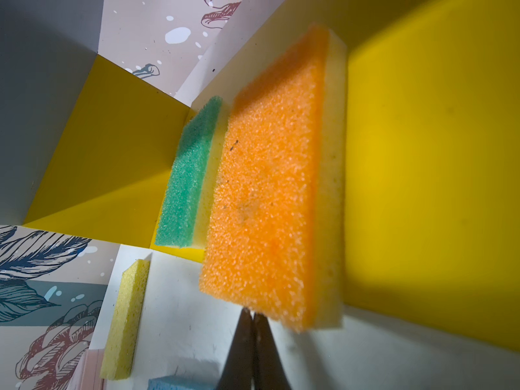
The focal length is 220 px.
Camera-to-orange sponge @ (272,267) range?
~3.1in
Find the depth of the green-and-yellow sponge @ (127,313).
~10.3in
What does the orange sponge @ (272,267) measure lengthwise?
~4.4in
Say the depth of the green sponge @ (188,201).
~6.3in
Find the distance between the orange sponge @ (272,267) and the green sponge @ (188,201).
~4.0in
